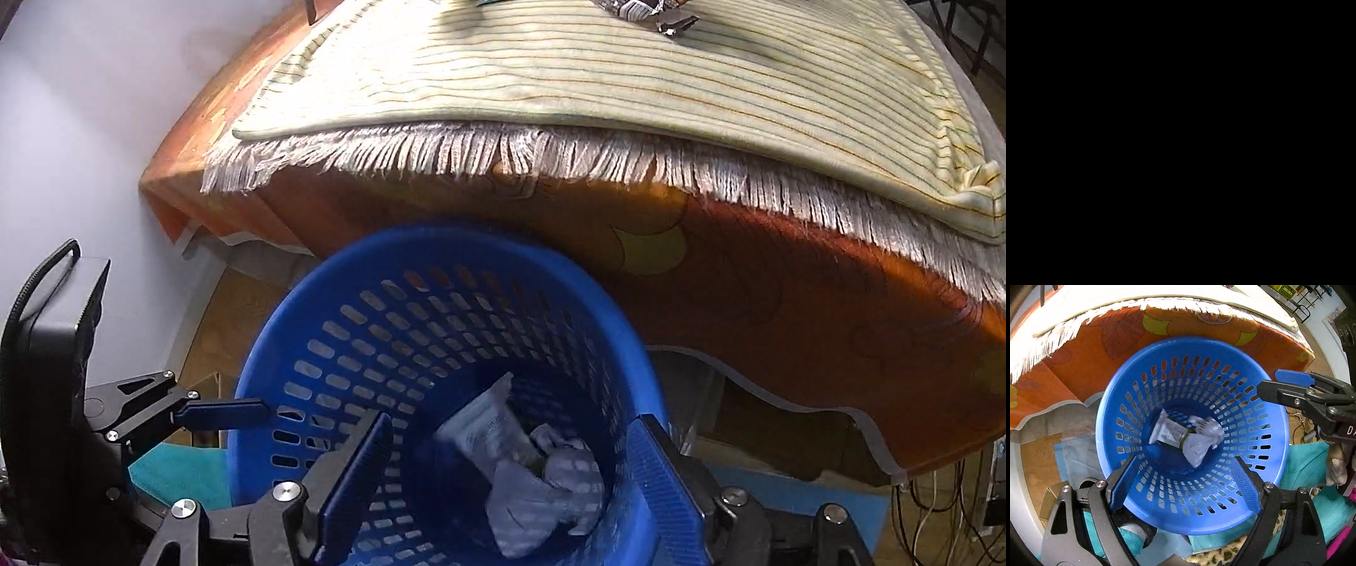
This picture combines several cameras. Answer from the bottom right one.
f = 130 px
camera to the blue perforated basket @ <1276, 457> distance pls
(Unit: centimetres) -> That's 15.9 cm.
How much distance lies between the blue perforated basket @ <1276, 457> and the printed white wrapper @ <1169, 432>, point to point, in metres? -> Roughly 0.255 m in a straight line.
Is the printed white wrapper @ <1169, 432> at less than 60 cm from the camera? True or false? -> true
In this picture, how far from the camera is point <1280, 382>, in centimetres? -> Depth: 8.3 cm.
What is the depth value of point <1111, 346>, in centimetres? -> The depth is 12.5 cm.
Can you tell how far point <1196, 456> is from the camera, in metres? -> It's about 0.313 m away.
